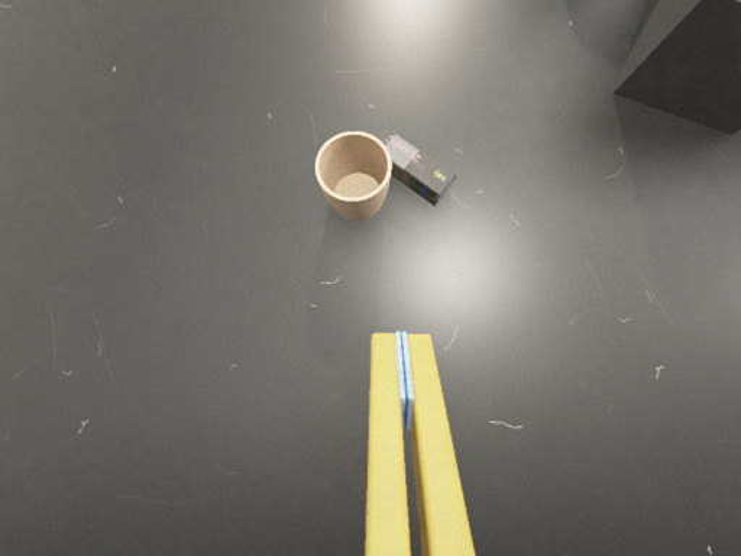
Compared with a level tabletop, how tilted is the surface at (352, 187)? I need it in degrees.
0 deg
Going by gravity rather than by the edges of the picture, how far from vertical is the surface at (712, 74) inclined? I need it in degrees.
0 deg
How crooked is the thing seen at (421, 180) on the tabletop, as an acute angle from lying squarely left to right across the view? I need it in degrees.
39 deg
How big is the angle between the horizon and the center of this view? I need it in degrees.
79 deg
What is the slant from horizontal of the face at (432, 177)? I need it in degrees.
1 deg
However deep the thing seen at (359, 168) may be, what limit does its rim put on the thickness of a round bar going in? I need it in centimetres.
4 centimeters
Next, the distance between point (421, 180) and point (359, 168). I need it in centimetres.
5 centimeters
